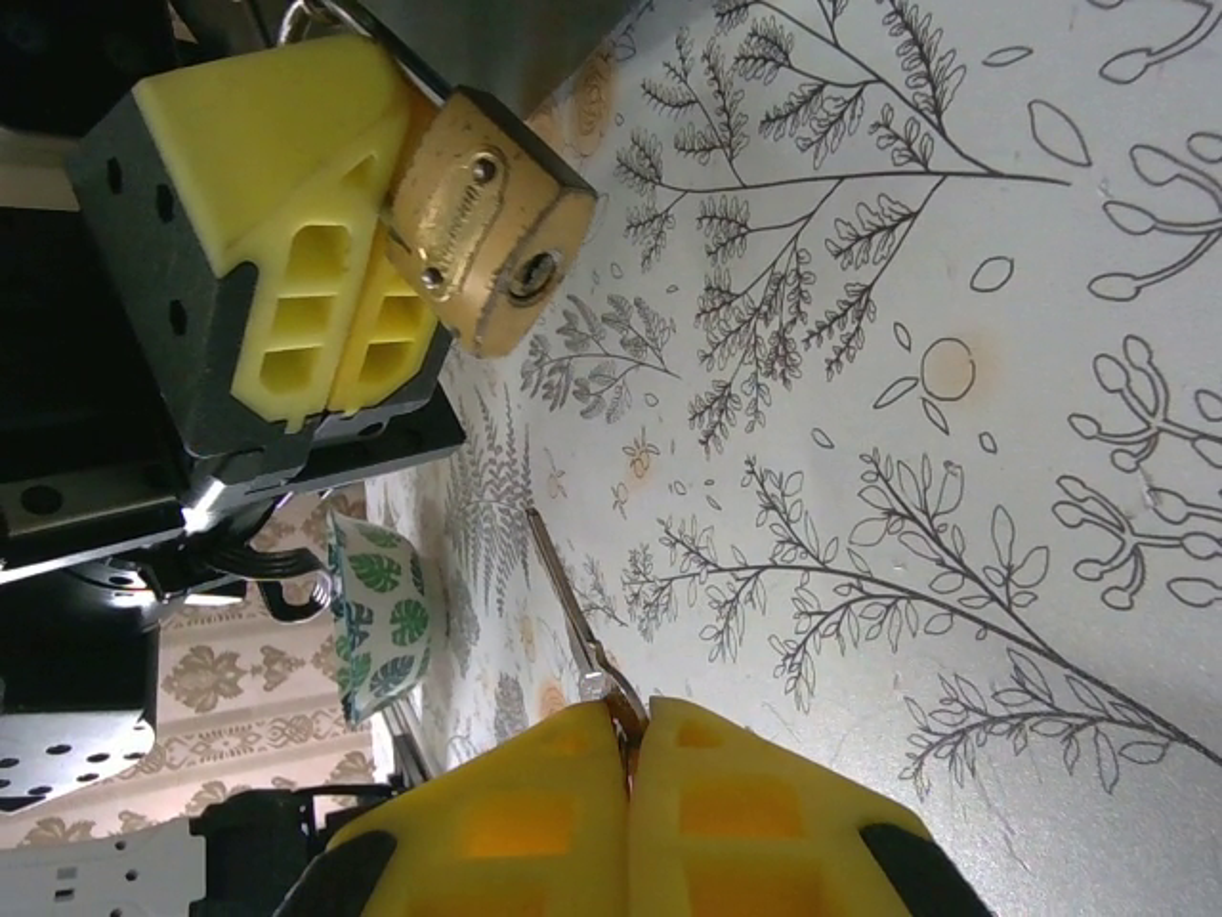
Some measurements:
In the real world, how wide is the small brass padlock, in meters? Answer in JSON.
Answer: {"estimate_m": 0.03}
